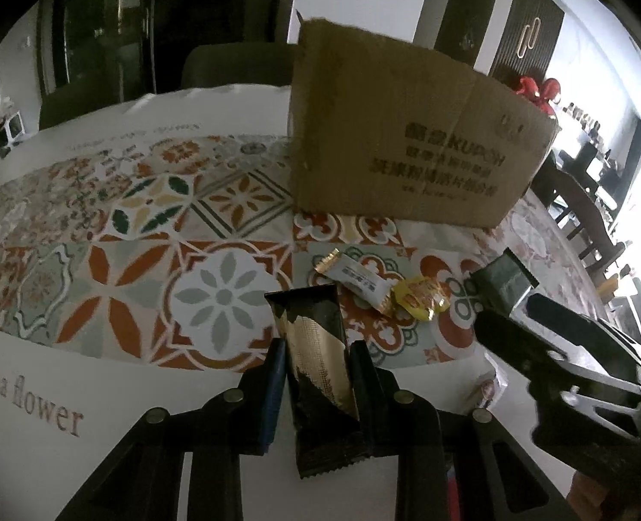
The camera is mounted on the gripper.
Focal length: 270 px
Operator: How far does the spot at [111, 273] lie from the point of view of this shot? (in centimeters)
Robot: I'd say 15.1 cm.
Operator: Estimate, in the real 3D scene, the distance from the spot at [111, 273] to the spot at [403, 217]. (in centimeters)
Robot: It's about 24.9 cm.
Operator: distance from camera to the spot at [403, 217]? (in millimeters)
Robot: I'd estimate 231 mm.
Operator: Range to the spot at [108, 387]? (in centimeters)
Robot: Around 10.3 cm.
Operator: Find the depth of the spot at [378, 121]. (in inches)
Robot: It's about 6.0 in away.
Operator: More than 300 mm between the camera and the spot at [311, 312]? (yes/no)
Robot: No
